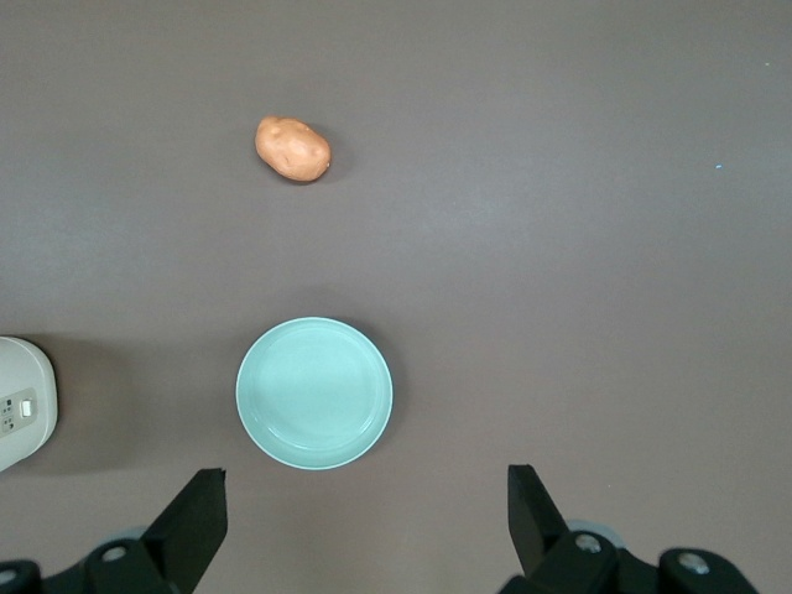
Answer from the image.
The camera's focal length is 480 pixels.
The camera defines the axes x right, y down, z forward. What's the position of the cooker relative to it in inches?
(-17.4, 4.6, 21.8)
